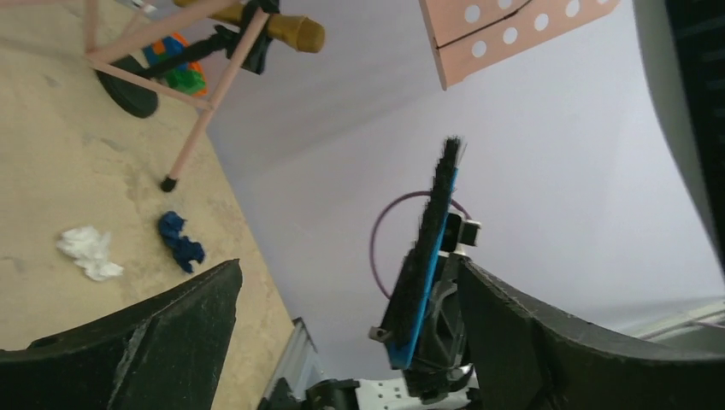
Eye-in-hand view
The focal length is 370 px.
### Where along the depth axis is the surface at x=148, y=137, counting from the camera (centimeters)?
56 cm.

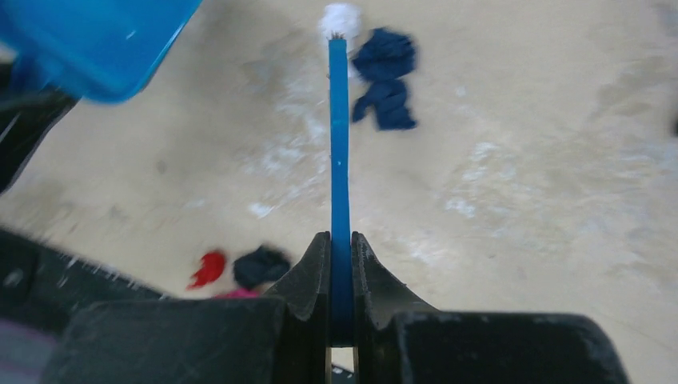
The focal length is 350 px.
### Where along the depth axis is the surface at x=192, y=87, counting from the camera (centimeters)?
33 cm.

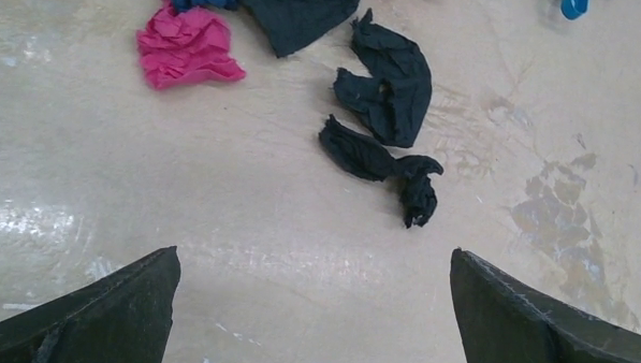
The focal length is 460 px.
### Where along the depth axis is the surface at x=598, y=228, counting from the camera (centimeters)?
36 cm.

